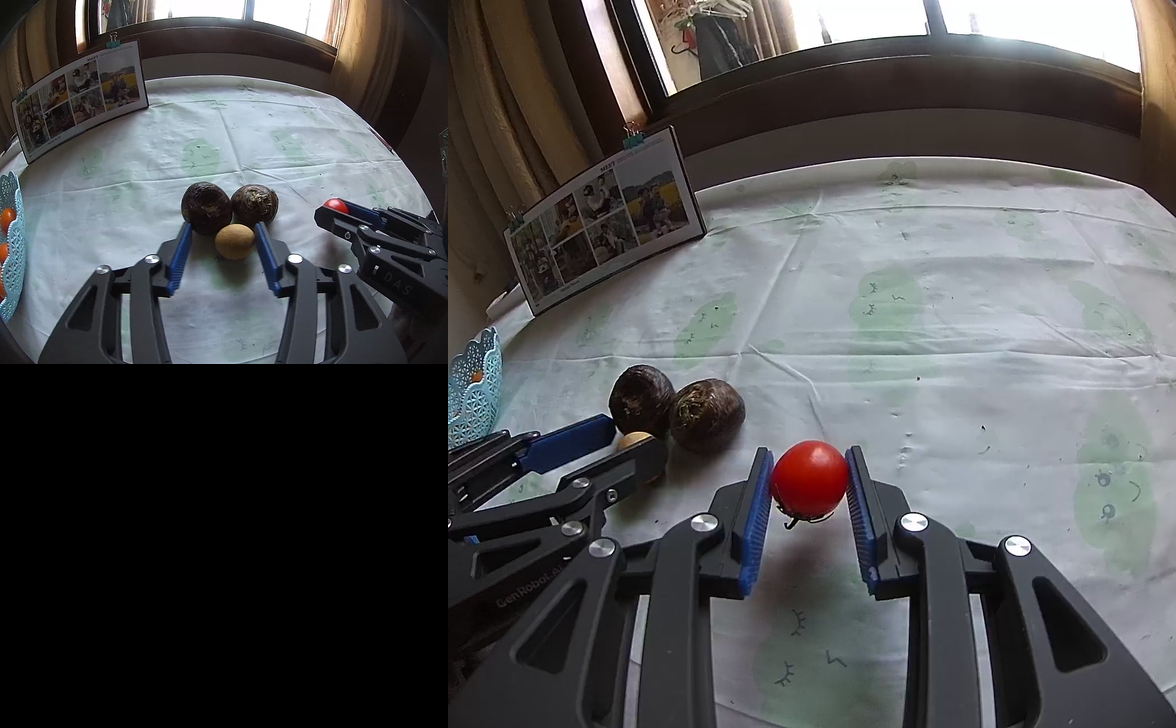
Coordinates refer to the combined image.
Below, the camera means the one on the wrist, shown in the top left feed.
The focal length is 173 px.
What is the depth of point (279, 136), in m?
0.240
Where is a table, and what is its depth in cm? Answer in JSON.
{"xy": [294, 134], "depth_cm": 24.8}
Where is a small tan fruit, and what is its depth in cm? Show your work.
Position in the image: (234, 241)
Endpoints: (217, 233), (251, 250)
Size in pixels = sqrt((251 - 217)^2 + (250 - 233)^2) = 38 px
Physical size: about 2.7 cm
Distance from the camera = focal length * physical size / size in pixels = 173 * 2.7 / 38 = 12.3 cm
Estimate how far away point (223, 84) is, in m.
0.353
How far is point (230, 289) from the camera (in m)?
0.108
